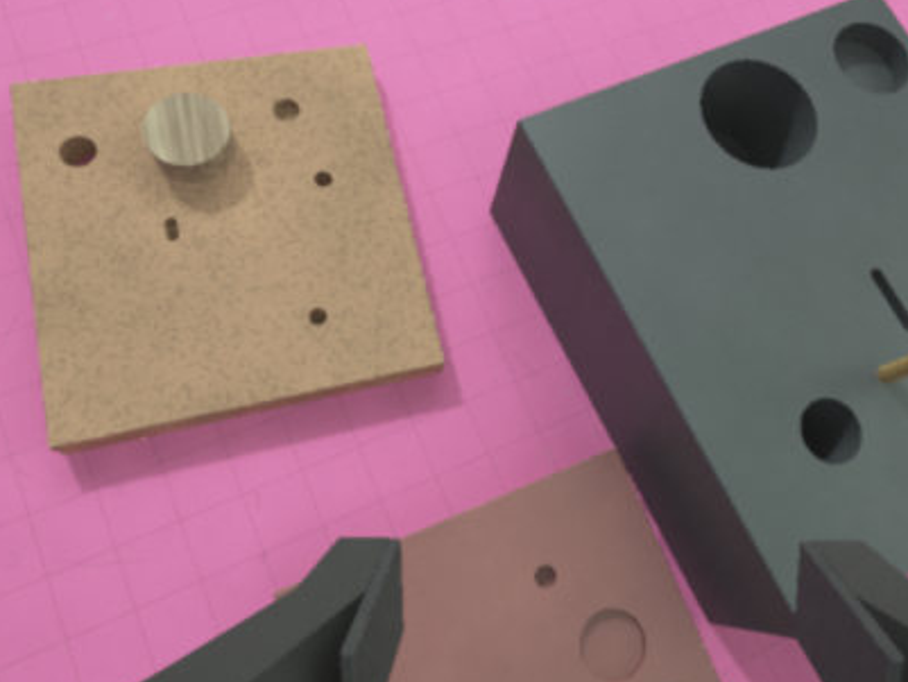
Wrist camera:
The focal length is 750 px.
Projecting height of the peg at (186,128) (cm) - 1.2 centimeters
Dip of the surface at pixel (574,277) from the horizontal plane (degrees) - 90 deg
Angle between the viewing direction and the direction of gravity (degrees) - 17 deg
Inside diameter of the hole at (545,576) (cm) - 0.7 centimeters
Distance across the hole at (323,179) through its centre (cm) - 0.7 centimeters
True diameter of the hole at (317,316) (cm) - 0.6 centimeters
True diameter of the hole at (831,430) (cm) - 2.0 centimeters
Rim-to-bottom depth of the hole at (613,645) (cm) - 0.3 centimeters
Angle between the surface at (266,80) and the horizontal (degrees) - 0 deg
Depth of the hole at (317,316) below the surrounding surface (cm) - 0.7 centimeters
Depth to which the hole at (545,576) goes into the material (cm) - 0.5 centimeters
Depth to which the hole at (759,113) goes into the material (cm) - 4.2 centimeters
